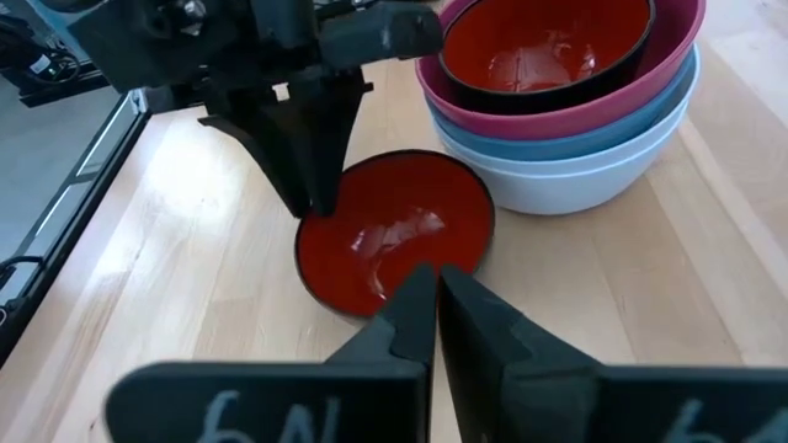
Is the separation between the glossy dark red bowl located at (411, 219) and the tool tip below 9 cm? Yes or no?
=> No
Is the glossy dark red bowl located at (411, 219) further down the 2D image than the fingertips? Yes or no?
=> No
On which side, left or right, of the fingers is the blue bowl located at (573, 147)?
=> Right
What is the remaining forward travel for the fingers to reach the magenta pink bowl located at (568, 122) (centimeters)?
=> Around 10.1 cm
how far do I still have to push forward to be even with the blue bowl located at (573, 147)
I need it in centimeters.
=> Around 10.8 cm
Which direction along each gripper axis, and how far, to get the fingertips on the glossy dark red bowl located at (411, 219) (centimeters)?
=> Right 0.2 cm, then down 3.7 cm, then forward 15.1 cm
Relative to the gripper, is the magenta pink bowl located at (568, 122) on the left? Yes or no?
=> No
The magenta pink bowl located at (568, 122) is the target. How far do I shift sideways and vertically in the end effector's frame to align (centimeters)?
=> Right 7.5 cm, then up 3.2 cm
